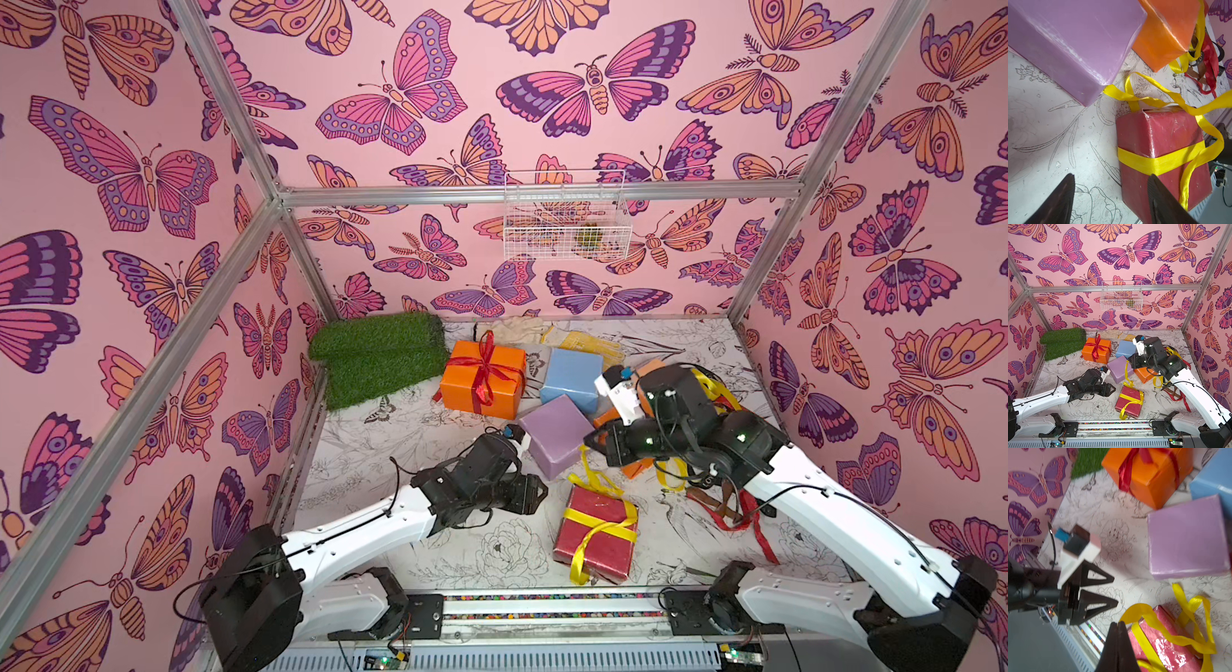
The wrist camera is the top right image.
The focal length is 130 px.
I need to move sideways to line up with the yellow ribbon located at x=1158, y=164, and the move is 6 centimeters to the right.
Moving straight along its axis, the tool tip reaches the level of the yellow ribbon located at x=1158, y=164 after 5 centimeters.
